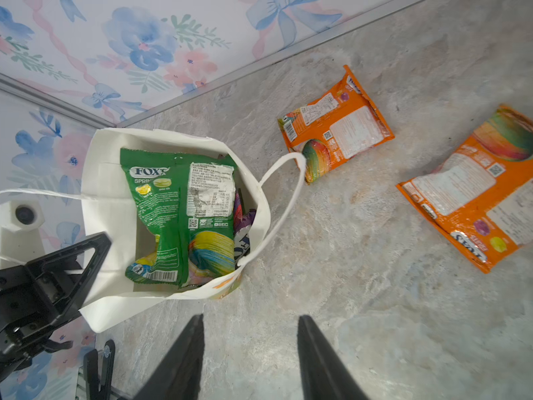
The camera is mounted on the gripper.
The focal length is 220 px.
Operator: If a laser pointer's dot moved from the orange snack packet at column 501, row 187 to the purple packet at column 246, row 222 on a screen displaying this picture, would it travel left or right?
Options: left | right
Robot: left
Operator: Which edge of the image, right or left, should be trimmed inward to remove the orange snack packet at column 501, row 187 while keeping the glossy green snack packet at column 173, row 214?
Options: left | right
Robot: right
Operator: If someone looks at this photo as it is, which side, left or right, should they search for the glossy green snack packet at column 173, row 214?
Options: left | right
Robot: left
